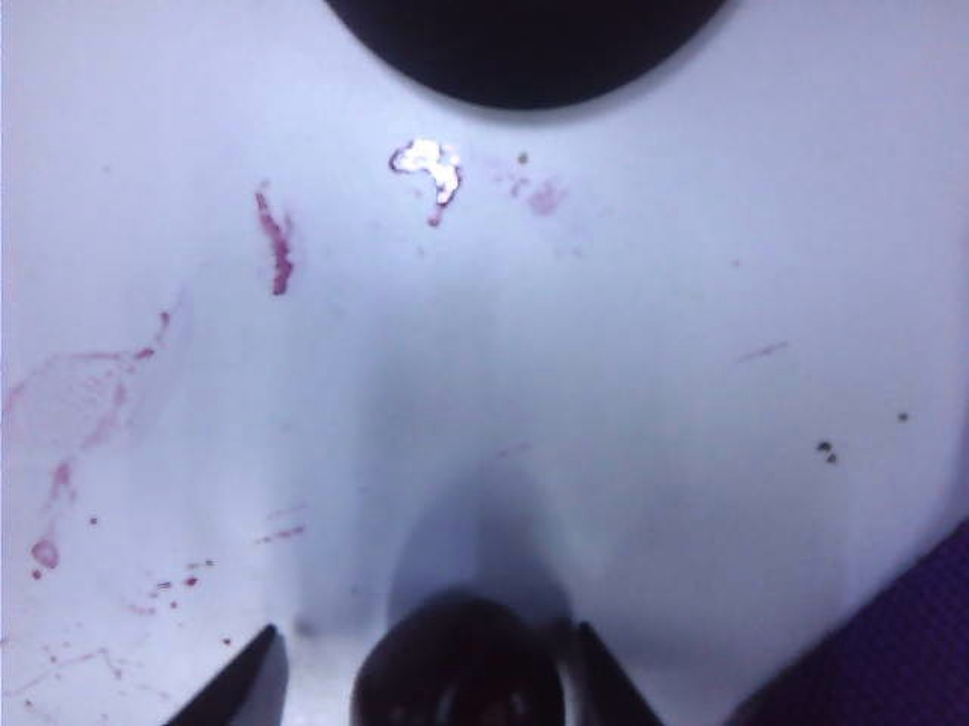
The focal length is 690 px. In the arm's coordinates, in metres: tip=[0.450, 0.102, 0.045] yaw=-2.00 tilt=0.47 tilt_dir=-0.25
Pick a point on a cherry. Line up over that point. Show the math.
Cherry: at (456, 666)
Going straight down, the gripper lands at: (428, 628)
Error right in the picture ≈ 0.005 m
Error up in the picture ≈ -0.001 m
Picture right, in the arm's axes = (cos(yaw), sin(yaw)) = (cos(-2.00), sin(-2.00)) = (-0.416, -0.909)
Picture up, in the arm's axes = (-sin(yaw), cos(yaw)) = (0.909, -0.416)
Move = error right × picture right + error up × picture up = 0.005 × (-0.416, -0.909) + (-0.001) × (0.909, -0.416) = (-0.003, -0.004) m
Target = tip + move = (0.450, 0.102) + (-0.003, -0.004) = (0.447, 0.098) m
Distance to move = √((-0.003)² + (-0.004)²) = 0.005 m
Lined up before moving (within 0.02 m)? 0.005 < 0.02, so yes
